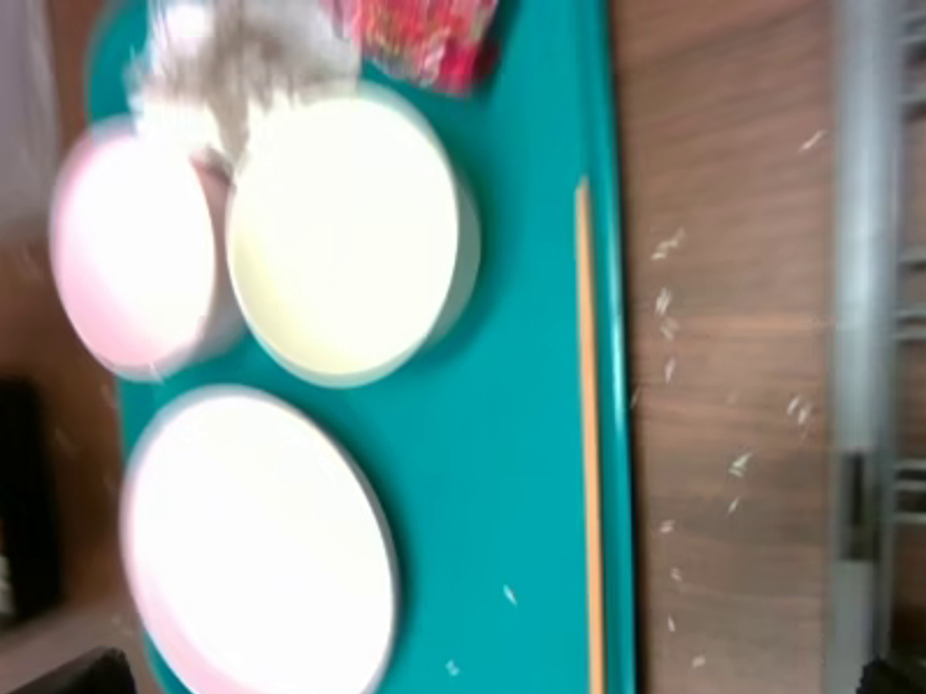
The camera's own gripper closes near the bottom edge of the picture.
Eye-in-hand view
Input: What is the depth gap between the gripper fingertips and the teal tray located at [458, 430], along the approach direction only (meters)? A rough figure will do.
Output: 0.25
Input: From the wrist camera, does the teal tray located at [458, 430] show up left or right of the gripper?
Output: left
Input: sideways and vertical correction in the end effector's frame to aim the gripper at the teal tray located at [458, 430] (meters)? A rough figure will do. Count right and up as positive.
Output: -0.02, -0.08
